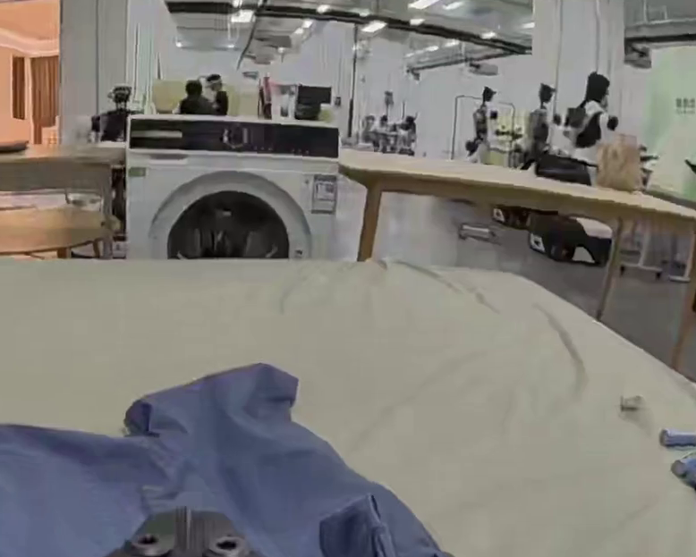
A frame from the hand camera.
point (64,5) camera distance (mm) = 4898
point (355,40) camera distance (mm) = 7736
point (414,476) camera distance (mm) = 420
point (587,398) camera distance (mm) = 606
point (473,480) camera distance (mm) = 425
